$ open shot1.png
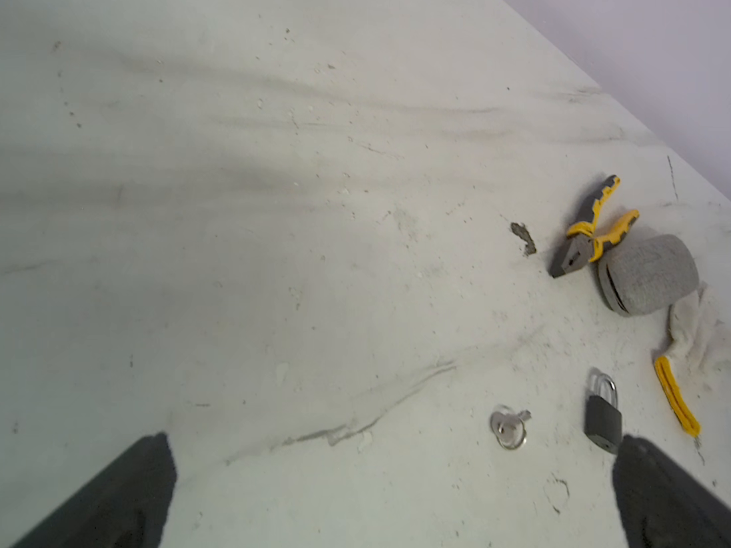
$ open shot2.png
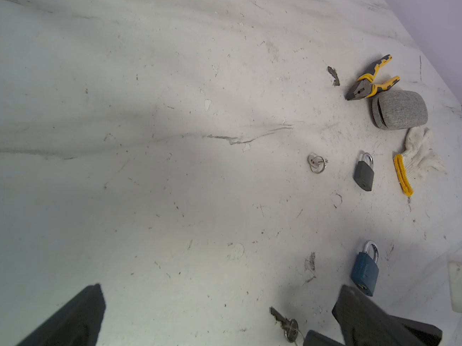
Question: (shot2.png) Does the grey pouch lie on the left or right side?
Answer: right

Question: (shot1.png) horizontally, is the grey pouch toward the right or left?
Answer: right

